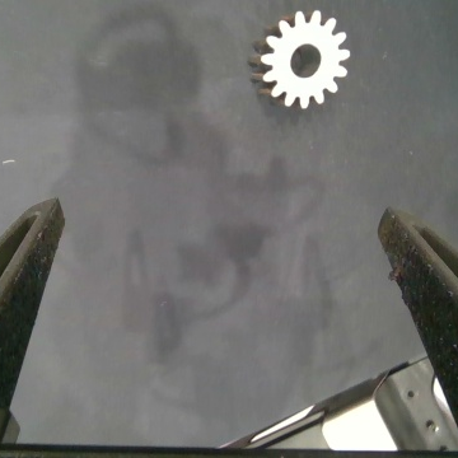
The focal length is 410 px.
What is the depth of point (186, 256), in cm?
25.1
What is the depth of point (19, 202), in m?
0.22
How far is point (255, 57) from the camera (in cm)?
21.0
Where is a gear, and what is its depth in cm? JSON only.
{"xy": [302, 42], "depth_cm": 18.8}
